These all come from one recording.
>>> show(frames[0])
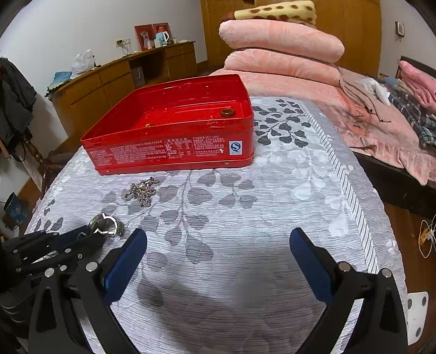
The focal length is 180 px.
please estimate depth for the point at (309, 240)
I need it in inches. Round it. ~3 inches.
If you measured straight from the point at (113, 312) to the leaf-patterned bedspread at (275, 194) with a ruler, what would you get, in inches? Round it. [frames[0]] ~8 inches.
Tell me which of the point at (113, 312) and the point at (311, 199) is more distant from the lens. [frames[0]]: The point at (311, 199).
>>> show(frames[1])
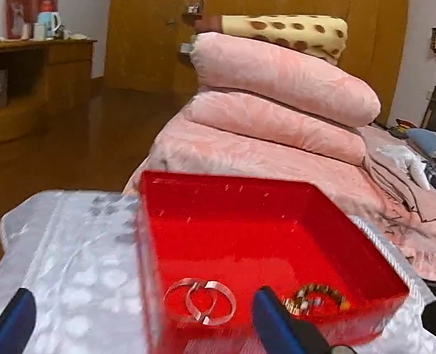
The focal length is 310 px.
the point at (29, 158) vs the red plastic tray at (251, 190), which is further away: The point at (29, 158).
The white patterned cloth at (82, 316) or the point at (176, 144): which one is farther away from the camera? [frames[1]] The point at (176, 144).
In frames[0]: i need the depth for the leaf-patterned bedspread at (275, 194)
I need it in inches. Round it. ~7 inches.
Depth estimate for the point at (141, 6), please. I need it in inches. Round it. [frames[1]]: ~134 inches.
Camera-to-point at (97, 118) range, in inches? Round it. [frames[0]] ~50 inches.
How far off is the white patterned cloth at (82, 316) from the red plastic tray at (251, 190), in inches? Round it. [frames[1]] ~10 inches.
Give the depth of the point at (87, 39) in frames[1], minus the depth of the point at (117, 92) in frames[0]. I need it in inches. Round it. 38 inches.
